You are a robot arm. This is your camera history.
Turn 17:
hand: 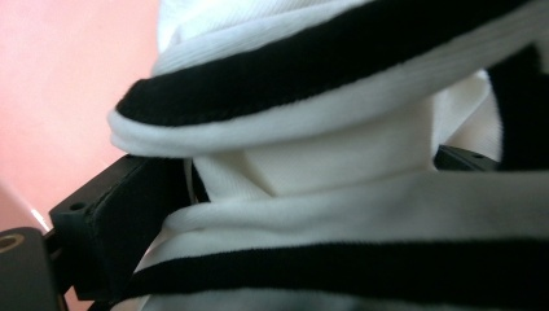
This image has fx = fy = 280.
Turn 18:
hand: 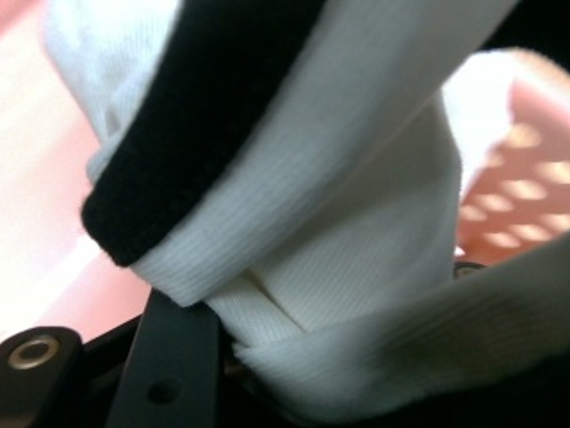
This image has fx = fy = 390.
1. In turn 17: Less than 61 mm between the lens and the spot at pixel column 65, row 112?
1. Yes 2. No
2
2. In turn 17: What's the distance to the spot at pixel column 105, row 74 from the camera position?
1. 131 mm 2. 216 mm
1
